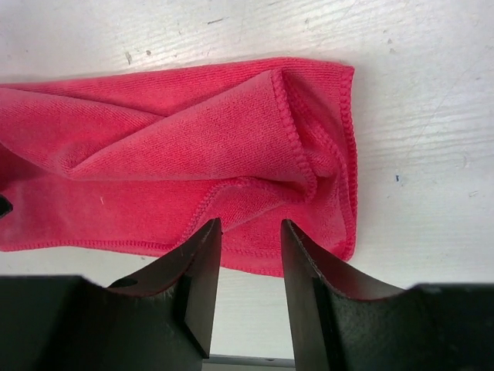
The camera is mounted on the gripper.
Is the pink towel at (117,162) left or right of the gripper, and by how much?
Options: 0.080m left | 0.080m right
0.080m left
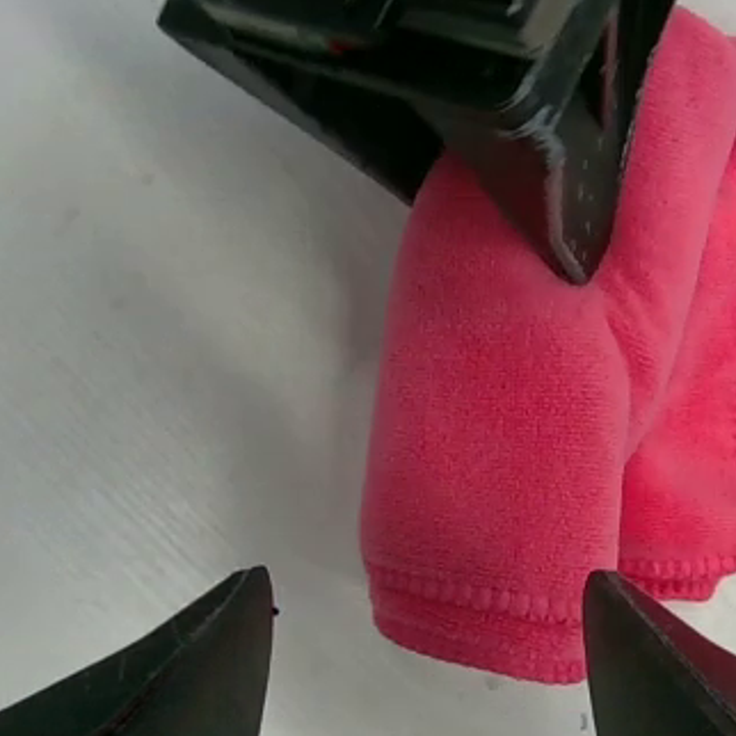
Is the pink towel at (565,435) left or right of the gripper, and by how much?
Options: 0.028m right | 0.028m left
0.028m right
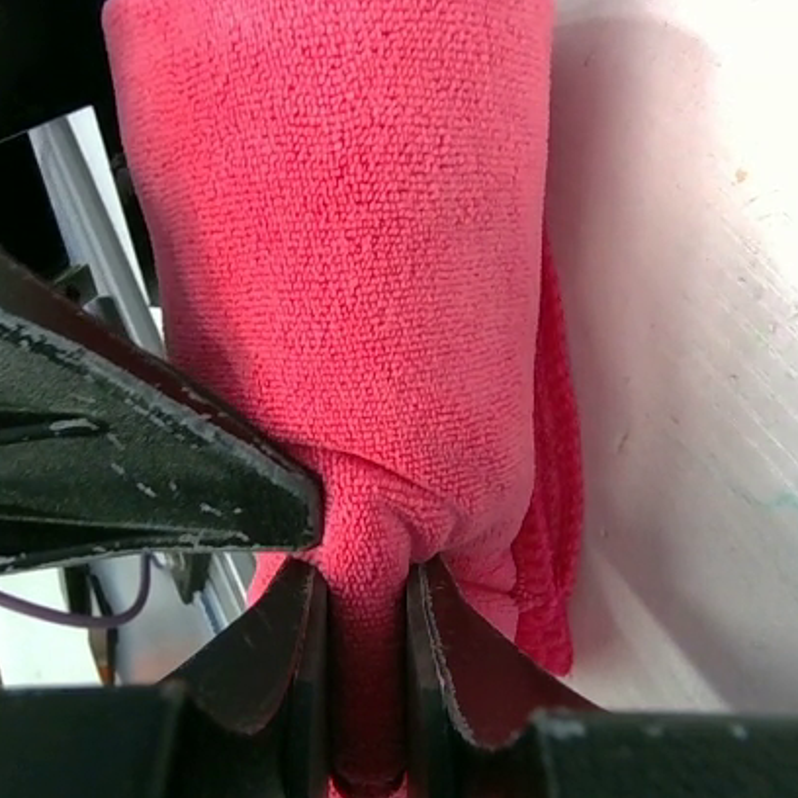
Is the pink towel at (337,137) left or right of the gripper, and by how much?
0.004m left
